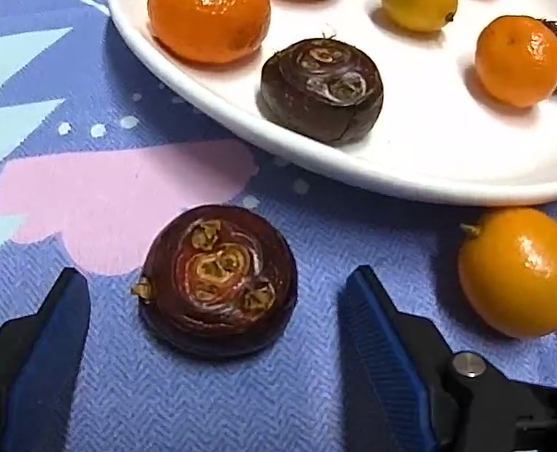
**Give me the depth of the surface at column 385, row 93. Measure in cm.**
16.9 centimeters

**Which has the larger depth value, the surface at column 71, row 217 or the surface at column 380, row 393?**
the surface at column 71, row 217

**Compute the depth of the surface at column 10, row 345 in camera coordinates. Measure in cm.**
8.1 centimeters

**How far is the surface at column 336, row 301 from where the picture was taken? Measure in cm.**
13.1 centimeters

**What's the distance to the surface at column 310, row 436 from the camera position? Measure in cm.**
11.1 centimeters

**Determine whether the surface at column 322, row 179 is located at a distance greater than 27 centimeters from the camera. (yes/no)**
no

